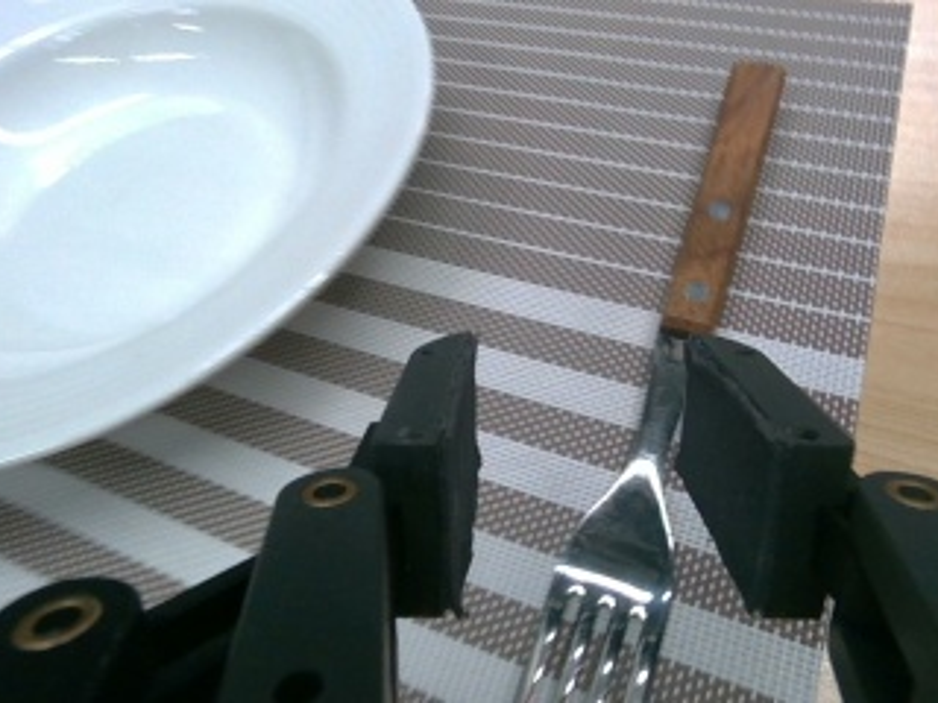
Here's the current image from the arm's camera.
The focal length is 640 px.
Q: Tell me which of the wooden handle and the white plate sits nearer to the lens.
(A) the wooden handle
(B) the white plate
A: A
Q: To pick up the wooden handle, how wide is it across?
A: 1.4cm
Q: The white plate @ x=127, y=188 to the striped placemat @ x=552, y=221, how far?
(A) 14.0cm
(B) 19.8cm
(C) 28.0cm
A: A
